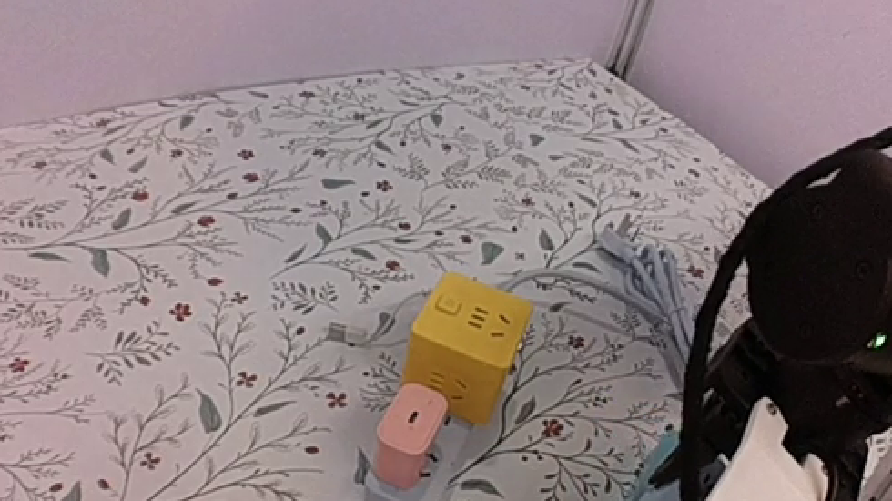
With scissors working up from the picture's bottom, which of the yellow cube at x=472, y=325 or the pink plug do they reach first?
the pink plug
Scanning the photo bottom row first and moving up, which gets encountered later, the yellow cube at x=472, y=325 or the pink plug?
the yellow cube
